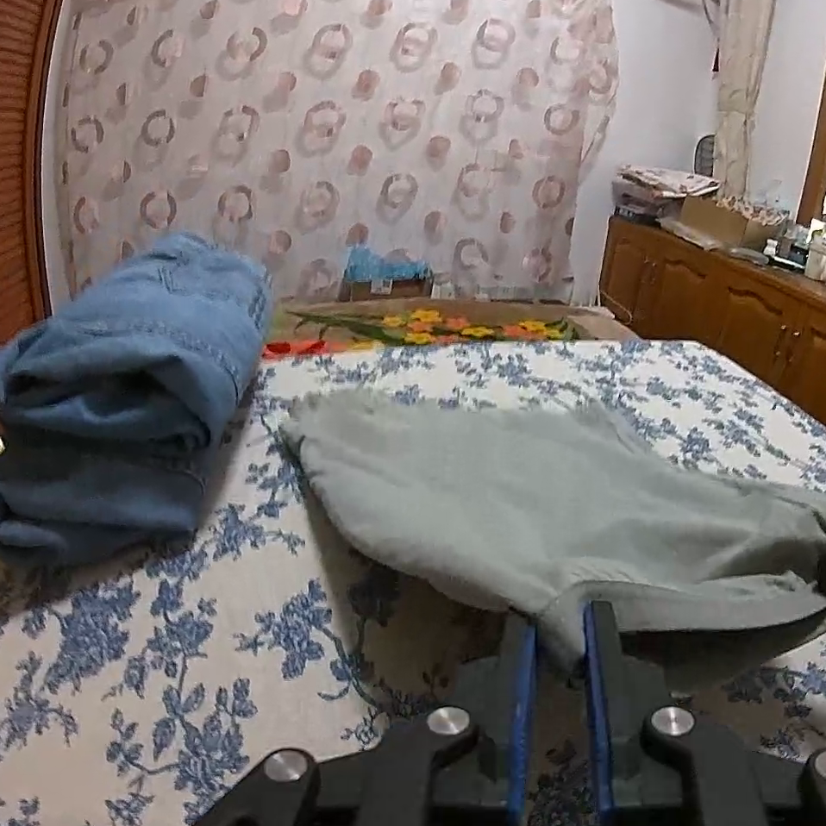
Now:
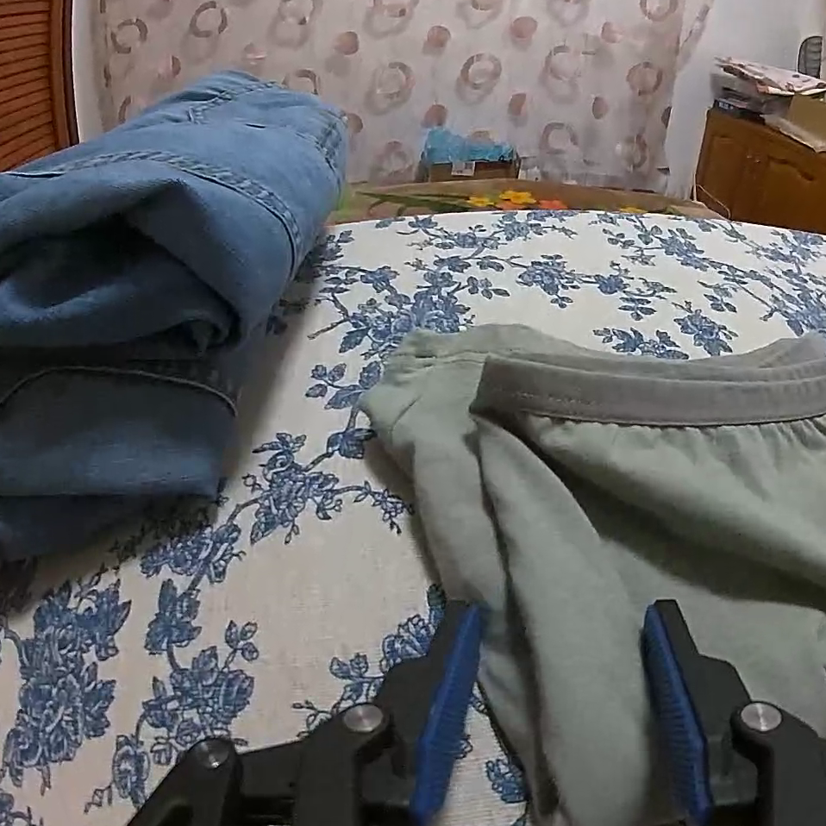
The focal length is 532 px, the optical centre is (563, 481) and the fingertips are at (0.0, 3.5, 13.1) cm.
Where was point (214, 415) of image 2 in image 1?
[192, 489]
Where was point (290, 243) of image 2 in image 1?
[235, 388]
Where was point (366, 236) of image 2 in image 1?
[284, 373]
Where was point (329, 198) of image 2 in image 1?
[258, 350]
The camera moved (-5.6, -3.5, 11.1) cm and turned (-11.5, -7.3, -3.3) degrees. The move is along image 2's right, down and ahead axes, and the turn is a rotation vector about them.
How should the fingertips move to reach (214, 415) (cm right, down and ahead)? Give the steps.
Match in image 1: (192, 489)
Lens distortion: too large to triangulate
Depth ≈ 14.1 cm
Right of the camera ≈ -11.1 cm
Down from the camera ≈ -2.1 cm
Offset = (right, down, depth) - fingertips = (-11.1, -2.1, 14.1) - (0.0, 3.5, 13.1) = (-11.1, -5.6, 1.0) cm
Would closing now pinch that exact spot? no
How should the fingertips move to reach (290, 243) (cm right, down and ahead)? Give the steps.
Match in image 1: (235, 388)
Lens distortion: too large to triangulate
Depth ≈ 15.0 cm
Right of the camera ≈ -9.3 cm
Down from the camera ≈ -8.1 cm
Offset = (right, down, depth) - fingertips = (-9.3, -8.1, 15.0) - (0.0, 3.5, 13.1) = (-9.3, -11.6, 1.9) cm
Would closing now pinch that exact spot? no
